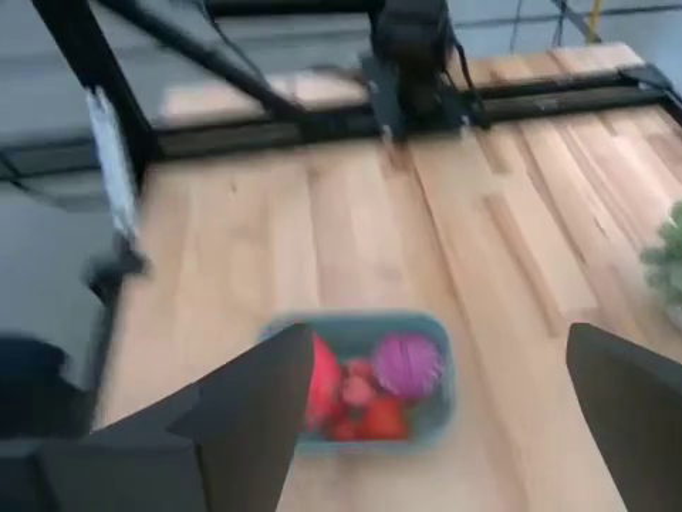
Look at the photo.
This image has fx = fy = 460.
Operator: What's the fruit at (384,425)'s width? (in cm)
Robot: Somewhere near 3.4 centimetres.
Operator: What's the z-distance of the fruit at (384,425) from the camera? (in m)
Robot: About 0.353 metres.
